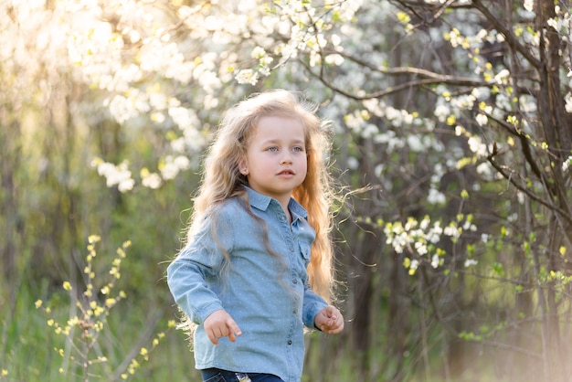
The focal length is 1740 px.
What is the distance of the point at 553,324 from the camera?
751 cm

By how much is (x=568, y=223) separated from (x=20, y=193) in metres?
7.96

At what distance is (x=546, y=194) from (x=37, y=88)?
6.36 meters

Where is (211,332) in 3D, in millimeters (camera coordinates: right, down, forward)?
(-194, 368, 4527)

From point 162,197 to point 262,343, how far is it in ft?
29.1

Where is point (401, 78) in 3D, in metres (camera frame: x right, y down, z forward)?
(0.80, -0.78, 11.95)

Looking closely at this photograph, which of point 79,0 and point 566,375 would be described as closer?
point 566,375

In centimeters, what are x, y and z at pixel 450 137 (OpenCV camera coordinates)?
(114, -37, 1204)

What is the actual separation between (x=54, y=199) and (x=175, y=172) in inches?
164

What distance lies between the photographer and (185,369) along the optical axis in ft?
38.0

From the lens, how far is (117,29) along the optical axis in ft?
28.8

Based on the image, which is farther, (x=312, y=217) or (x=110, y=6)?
(x=110, y=6)

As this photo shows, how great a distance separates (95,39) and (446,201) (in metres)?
3.69

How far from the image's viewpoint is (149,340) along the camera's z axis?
484 inches

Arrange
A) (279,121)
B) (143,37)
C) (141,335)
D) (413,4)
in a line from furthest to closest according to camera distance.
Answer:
(141,335)
(143,37)
(413,4)
(279,121)

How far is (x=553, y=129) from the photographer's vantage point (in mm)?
6602

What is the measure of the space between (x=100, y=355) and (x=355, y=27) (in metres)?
3.36

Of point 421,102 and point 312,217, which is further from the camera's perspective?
point 421,102

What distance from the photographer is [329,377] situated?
11.2 m

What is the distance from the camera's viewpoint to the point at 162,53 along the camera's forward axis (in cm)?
837

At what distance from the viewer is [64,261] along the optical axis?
50.1ft

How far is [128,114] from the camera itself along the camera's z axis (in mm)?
8969

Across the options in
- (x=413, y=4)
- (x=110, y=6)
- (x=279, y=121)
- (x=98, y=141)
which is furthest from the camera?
(x=98, y=141)
